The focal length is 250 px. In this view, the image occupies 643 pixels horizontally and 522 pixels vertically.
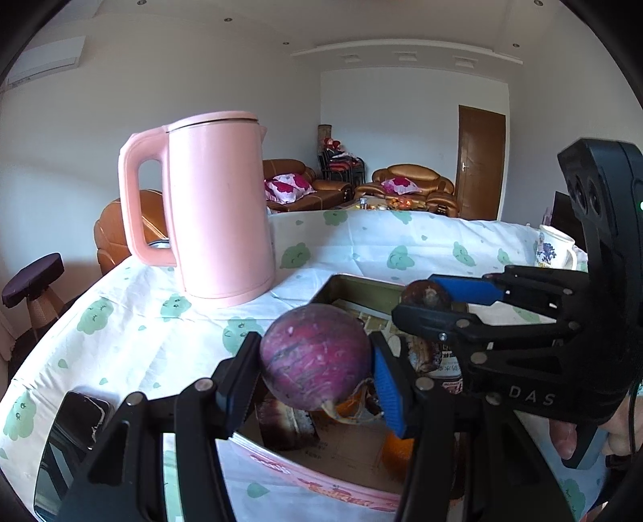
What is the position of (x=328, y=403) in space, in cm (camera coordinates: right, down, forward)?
(0.5, 5.1, 8.8)

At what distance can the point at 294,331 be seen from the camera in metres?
0.097

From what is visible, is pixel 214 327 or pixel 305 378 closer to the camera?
pixel 305 378

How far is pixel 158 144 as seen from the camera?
20.1 centimetres

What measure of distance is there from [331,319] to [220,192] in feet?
0.669

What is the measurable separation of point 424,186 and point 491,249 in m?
3.449

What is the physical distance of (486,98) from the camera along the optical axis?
2.565 meters

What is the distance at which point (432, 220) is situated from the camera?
0.448 meters

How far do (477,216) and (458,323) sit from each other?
4.565m

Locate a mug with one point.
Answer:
(552, 251)

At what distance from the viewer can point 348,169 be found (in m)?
3.773

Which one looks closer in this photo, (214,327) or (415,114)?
(214,327)

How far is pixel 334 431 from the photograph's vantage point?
15.1 cm

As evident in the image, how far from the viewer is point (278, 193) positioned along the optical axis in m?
2.567

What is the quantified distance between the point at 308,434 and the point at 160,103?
2.768 m

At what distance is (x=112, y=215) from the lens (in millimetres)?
1046

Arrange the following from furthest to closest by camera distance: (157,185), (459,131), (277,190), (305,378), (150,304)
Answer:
(459,131)
(277,190)
(157,185)
(150,304)
(305,378)

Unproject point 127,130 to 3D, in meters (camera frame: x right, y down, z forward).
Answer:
(-1.691, -1.302, 1.435)

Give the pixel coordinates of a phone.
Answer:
[78, 419]
